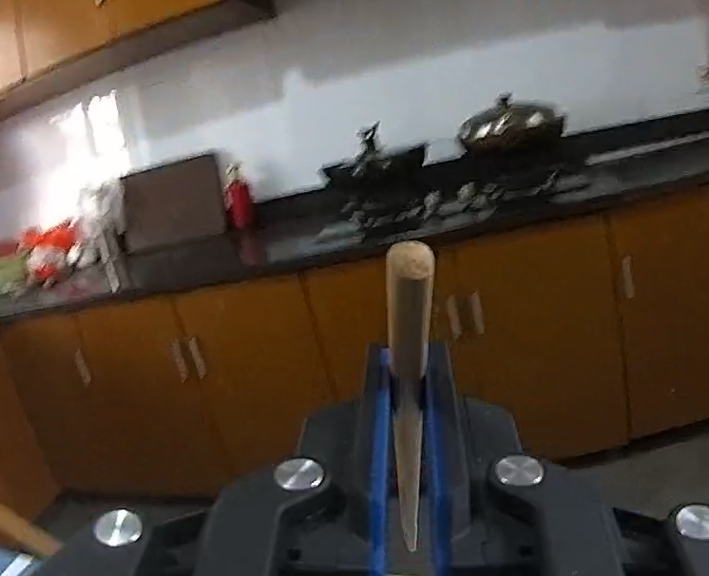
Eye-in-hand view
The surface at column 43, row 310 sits 167.0 centimeters from the camera.
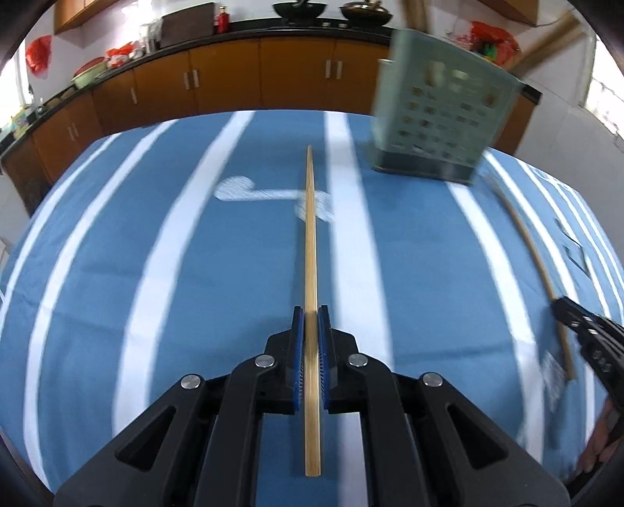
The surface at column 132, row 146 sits 25.6 centimeters from the camera.
